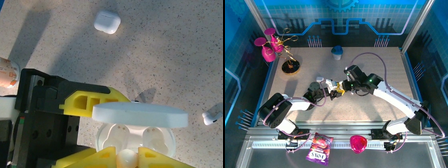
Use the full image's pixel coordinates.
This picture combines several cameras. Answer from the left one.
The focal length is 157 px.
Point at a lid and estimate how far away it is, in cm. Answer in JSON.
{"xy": [139, 115], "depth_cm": 8.0}
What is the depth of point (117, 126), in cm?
11.6
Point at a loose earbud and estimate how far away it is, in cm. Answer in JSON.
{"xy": [209, 117], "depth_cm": 26.1}
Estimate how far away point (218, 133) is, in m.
0.265
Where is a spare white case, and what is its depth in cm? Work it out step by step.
Position in the image: (106, 22)
Edge pixels: (103, 31), (110, 11)
Size in the image = sqrt((110 - 103)^2 + (31 - 11)^2) = 21 px
Physical size ≈ 4.5 cm
Distance from the camera = focal length * physical size / size in the image = 157 * 4.5 / 21 = 33.6 cm
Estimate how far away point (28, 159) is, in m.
0.112
